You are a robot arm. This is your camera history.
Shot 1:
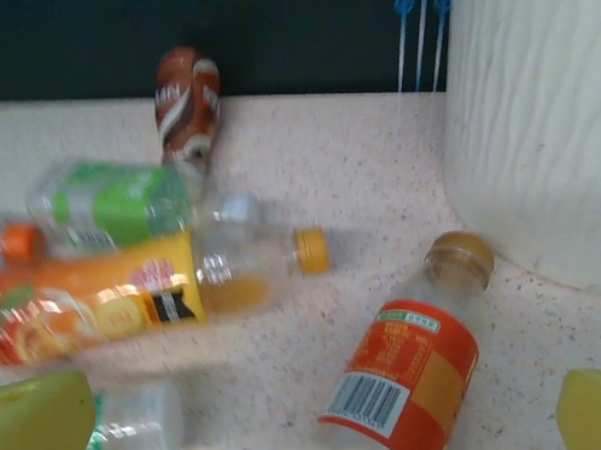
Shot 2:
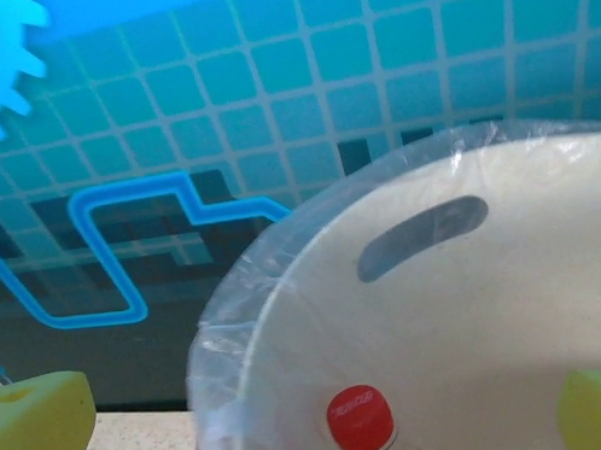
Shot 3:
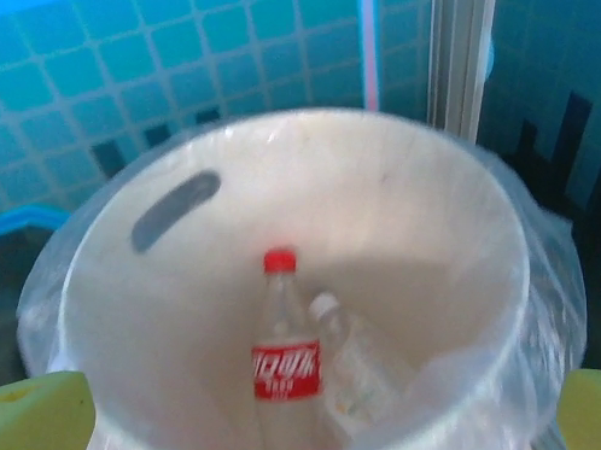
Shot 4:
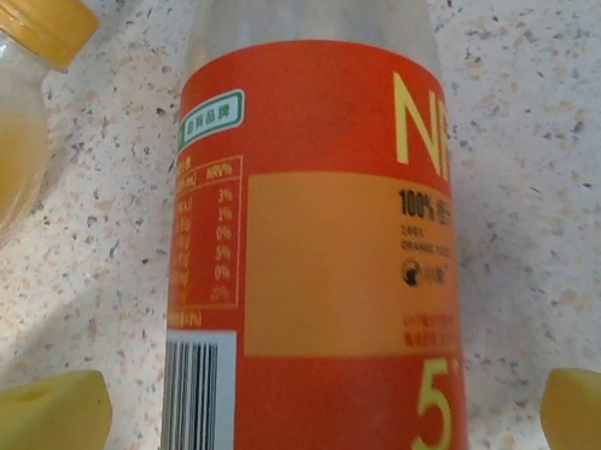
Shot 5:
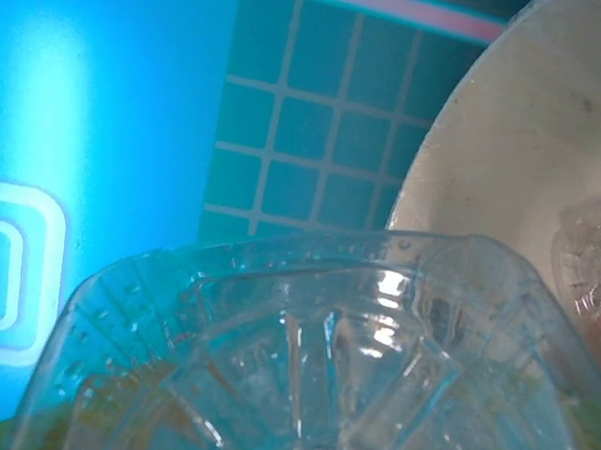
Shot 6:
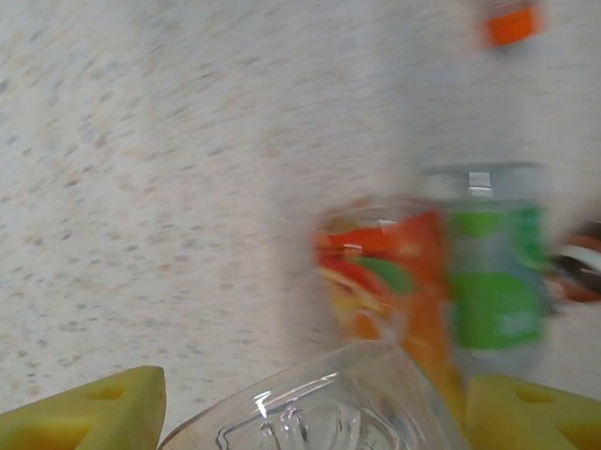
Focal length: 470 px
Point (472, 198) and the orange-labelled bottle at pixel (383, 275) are 0.07 meters apart.
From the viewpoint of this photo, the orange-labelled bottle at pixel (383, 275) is 0.20 meters away.
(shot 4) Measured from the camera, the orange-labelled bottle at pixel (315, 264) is 0.07 meters away.
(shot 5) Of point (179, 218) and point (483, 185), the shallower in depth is point (483, 185).
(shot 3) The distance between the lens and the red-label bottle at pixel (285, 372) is 0.40 meters.
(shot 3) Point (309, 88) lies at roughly 0.41 meters from the camera.
